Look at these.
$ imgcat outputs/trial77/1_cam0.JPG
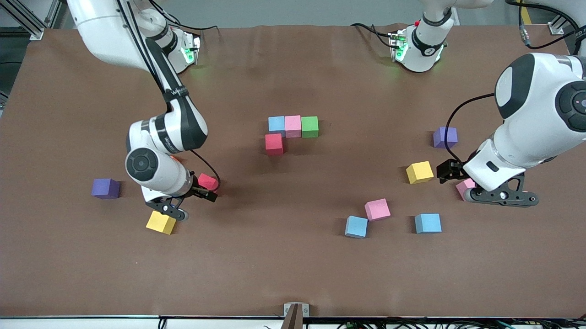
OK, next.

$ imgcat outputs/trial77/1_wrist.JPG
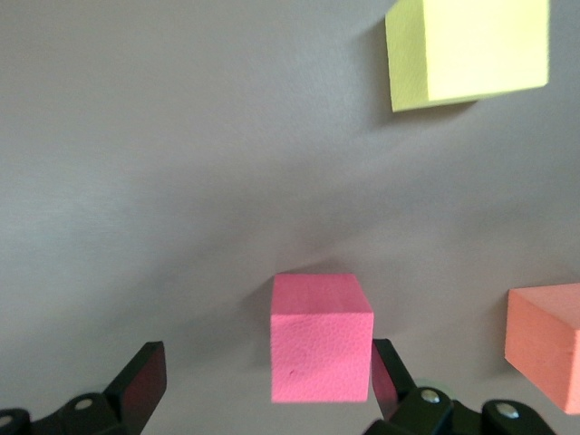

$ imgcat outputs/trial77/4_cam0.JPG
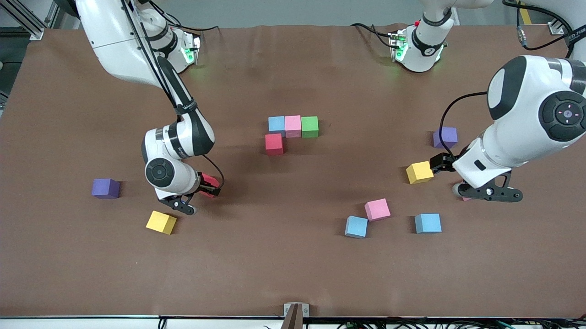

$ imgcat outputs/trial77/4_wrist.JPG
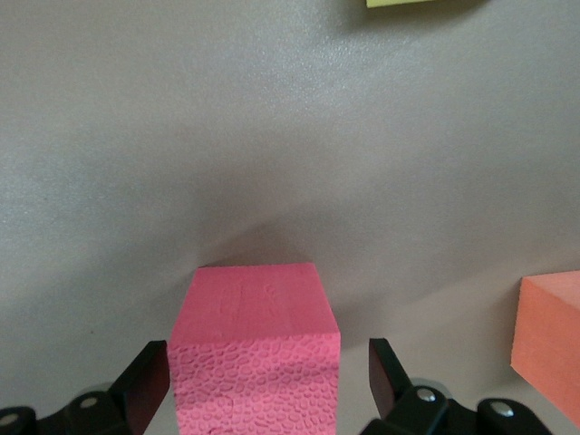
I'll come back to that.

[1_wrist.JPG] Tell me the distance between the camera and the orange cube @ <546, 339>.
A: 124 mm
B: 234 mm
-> B
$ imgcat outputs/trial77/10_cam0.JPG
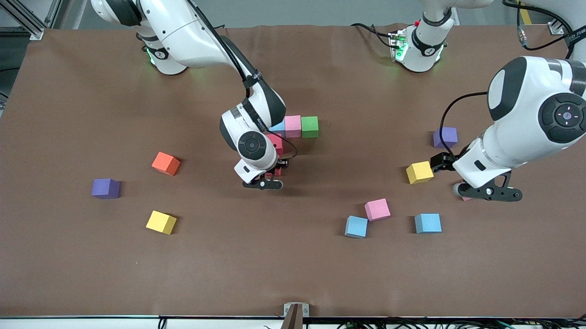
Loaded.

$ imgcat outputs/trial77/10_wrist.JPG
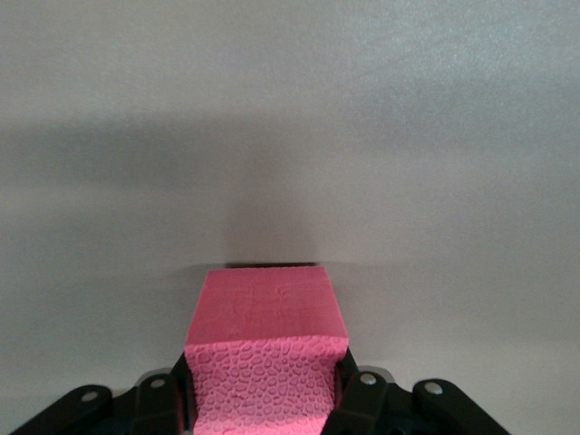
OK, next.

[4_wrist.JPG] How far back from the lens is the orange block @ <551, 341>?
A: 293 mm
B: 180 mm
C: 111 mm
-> B
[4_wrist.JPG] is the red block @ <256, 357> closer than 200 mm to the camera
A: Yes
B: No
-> A
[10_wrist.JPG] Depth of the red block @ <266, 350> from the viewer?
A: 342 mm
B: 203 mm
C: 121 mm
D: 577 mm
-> C
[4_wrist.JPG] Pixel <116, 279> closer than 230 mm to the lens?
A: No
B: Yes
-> B
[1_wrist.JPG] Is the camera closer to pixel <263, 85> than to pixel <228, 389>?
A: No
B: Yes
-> B
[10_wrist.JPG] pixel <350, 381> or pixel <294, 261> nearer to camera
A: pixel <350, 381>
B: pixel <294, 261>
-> A
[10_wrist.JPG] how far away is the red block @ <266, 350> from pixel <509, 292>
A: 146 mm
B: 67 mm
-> A
